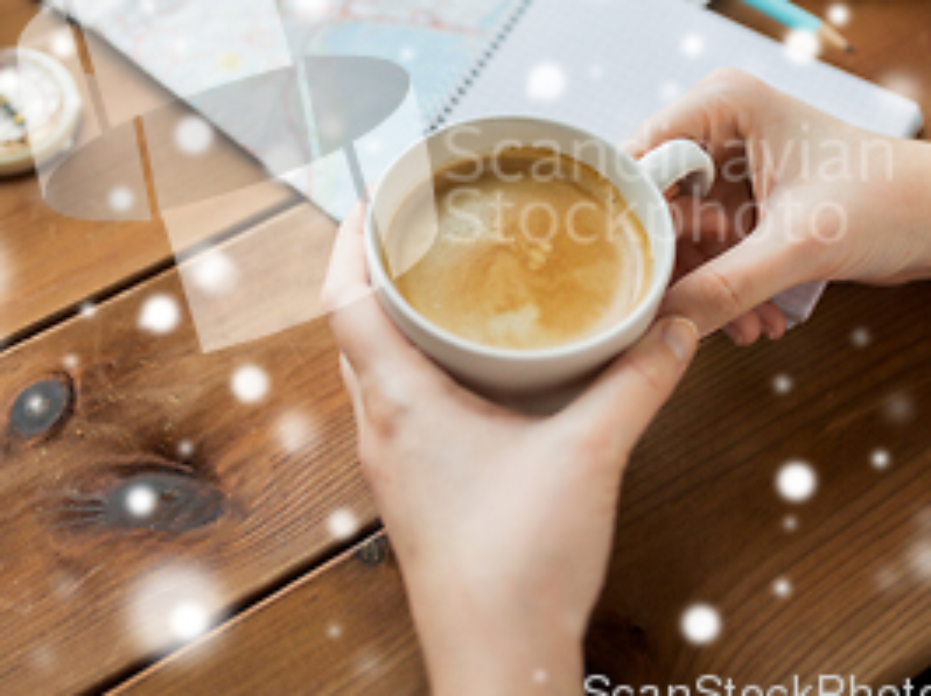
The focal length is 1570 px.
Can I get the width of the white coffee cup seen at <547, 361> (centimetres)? 8.4
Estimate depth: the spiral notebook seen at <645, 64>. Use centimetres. 59.1
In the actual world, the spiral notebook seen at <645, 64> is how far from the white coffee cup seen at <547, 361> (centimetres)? 18.1
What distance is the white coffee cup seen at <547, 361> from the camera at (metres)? 0.442
